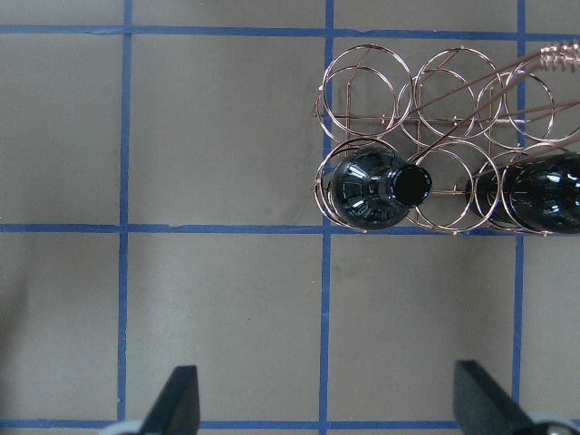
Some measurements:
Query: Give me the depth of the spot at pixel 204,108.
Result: It's 502 millimeters away.
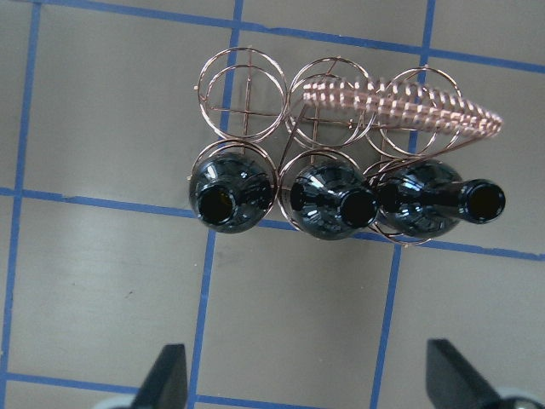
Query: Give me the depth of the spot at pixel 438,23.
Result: It's 485 millimeters away.
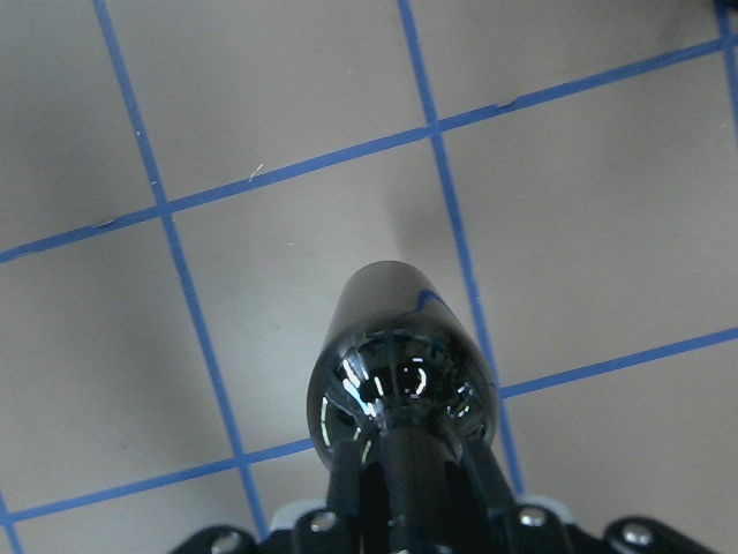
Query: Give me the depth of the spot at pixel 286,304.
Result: It's 468 millimeters away.
